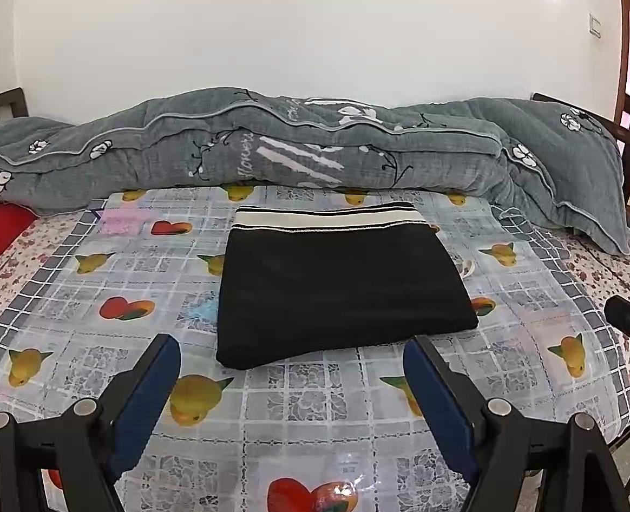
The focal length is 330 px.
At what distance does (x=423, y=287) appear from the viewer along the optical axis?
0.43 metres

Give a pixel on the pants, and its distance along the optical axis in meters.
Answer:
(341,291), 0.417 meters

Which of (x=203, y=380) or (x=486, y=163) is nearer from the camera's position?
(x=203, y=380)

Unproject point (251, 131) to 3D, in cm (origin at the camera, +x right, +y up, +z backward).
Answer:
(-13.3, 26.8, -67.1)

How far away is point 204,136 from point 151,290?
40.8cm

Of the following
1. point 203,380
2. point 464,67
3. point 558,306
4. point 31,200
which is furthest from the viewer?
point 464,67

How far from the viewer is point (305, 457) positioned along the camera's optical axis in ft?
0.89

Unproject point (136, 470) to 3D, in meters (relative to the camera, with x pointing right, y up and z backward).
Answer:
(-0.163, -0.204, -0.232)

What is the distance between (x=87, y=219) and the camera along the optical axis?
60.3 cm

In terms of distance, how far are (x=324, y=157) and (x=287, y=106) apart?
0.19 m

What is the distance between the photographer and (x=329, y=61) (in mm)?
839

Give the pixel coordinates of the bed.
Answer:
(297,416)

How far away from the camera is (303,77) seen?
859mm

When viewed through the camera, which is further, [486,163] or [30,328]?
[486,163]

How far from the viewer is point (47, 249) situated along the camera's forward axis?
514 millimetres

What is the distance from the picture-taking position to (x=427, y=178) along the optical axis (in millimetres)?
691

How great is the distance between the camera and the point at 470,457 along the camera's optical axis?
0.07 meters

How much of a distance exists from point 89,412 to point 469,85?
115.8cm

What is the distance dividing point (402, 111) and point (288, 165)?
342 millimetres
